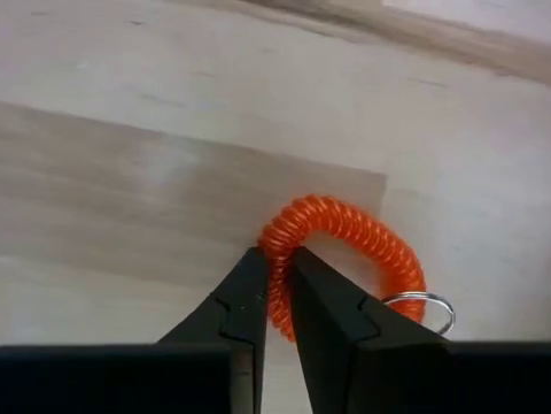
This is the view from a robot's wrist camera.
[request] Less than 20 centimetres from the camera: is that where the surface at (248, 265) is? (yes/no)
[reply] yes
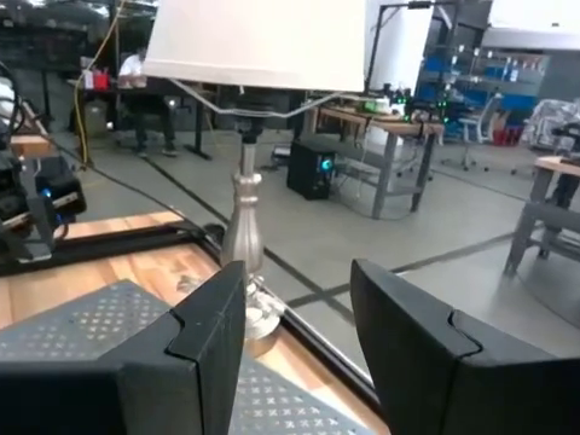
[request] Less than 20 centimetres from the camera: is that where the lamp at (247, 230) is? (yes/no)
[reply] no
